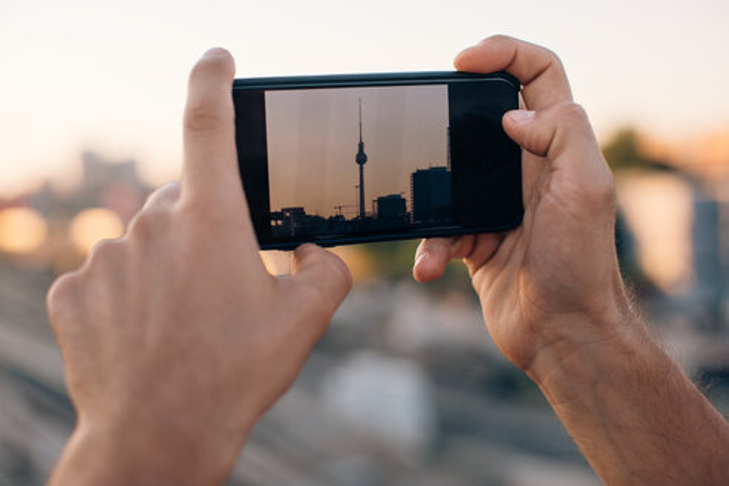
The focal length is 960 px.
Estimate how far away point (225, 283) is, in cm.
34.4
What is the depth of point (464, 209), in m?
0.48
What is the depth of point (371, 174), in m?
0.45
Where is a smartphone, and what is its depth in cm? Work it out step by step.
Pixel: (378, 156)
Edge pixels: (239, 159), (520, 156)
Apparent size = sqrt((520 - 239)^2 + (159 - 156)^2) = 281 px
True size: about 13.3 cm
Distance from the camera = focal length * true size / apparent size = 960 * 13.3 / 281 = 45.4 cm
